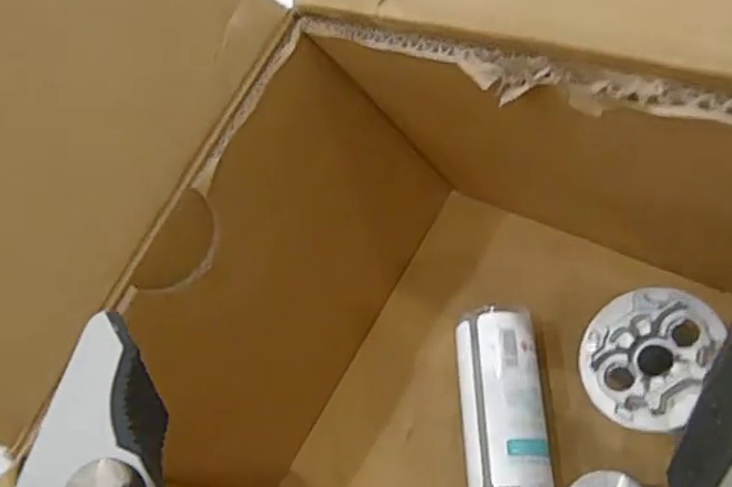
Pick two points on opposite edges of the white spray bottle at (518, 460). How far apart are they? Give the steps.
Real span ≈ 3.9 cm
Edges: (466, 467), (551, 457)
Apparent span = √((551 − 466)² + (467 − 457)²) = 86 px
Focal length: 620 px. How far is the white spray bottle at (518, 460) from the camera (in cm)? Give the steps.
Distance = focal length × real span / apparent span = 620 × 3.9 / 86 = 28.1 cm
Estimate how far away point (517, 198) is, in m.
0.329
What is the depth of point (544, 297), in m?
0.334
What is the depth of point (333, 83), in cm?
28.9
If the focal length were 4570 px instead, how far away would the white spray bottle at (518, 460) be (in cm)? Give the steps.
Distance = focal length × real span / apparent span = 4570 × 3.9 / 86 = 207.2 cm
